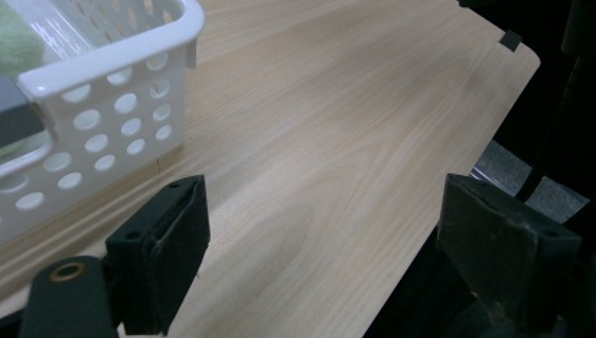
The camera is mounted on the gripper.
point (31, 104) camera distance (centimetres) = 8.2
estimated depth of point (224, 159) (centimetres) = 18.2
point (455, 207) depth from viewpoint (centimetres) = 8.6
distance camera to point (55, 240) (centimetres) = 13.6
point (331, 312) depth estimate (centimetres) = 15.2
